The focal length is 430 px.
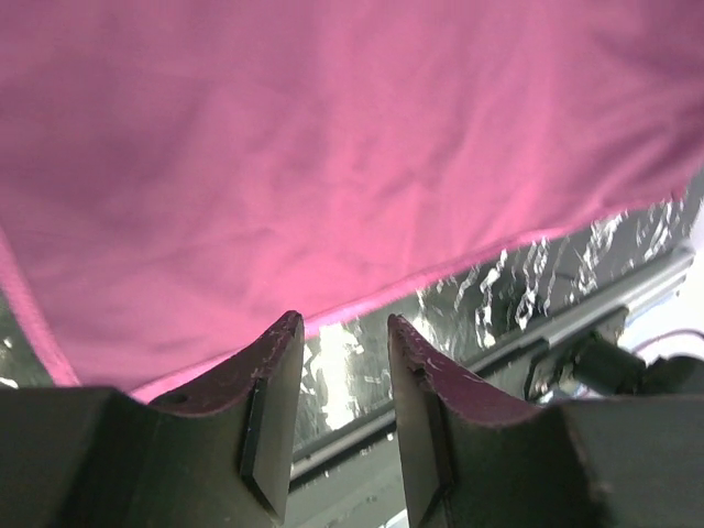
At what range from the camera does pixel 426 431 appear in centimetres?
7.9

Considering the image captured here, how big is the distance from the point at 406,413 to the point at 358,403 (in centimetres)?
22.6

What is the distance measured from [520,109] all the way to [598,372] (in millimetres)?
335

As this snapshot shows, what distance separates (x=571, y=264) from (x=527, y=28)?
24.8 centimetres

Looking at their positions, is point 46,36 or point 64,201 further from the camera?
point 64,201

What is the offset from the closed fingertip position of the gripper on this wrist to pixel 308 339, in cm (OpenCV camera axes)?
(-2.6, 2.5, 11.8)

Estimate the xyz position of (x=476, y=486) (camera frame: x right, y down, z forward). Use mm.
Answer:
(17, 29, 57)

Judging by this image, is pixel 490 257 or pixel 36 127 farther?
pixel 490 257

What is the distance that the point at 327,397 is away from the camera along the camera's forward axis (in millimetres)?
300

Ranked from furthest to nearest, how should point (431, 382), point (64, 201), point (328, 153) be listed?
point (328, 153), point (64, 201), point (431, 382)

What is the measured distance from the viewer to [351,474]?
353 millimetres

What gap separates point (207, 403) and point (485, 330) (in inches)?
13.79

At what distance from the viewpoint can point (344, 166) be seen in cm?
23.2

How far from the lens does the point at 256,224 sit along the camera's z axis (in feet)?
0.71

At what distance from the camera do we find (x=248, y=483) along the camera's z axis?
69 millimetres

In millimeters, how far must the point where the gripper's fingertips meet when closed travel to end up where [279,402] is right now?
54

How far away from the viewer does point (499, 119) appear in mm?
287

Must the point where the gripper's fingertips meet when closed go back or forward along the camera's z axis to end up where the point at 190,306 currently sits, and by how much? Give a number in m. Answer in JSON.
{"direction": "forward", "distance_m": 0.063}

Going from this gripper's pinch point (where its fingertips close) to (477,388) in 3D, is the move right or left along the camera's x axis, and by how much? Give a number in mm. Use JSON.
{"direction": "right", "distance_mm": 26}

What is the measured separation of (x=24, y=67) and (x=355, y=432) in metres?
0.30

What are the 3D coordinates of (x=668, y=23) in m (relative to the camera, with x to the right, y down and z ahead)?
(0.244, -0.190, 0.330)

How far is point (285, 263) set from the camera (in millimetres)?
233

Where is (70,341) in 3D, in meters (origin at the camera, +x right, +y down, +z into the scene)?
(-0.124, 0.032, 0.187)

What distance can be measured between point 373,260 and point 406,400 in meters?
0.17

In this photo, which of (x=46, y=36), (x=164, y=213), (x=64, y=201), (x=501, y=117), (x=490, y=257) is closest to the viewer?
(x=46, y=36)

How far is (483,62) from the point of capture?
259 mm

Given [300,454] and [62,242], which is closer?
[62,242]
